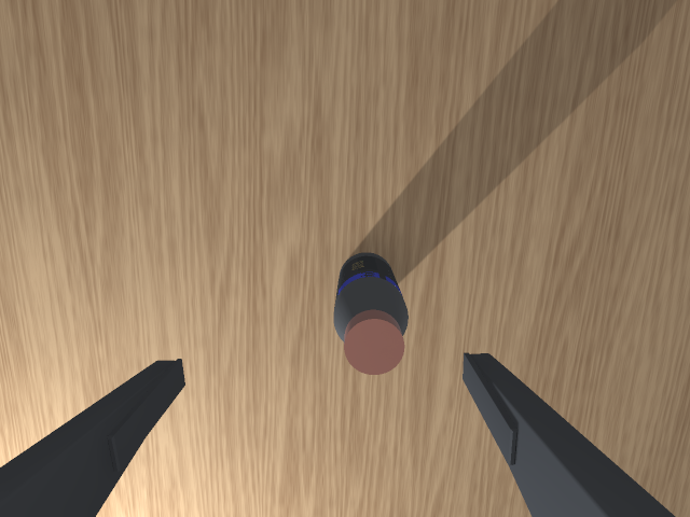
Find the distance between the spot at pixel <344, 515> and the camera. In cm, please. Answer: 36.7 cm
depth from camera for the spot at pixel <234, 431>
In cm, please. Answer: 35.0 cm
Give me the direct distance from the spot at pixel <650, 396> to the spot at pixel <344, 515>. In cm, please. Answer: 29.4 cm
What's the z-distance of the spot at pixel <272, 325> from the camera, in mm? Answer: 328 mm
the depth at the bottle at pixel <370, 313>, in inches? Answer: 7.7 in
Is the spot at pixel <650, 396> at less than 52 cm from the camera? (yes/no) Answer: yes
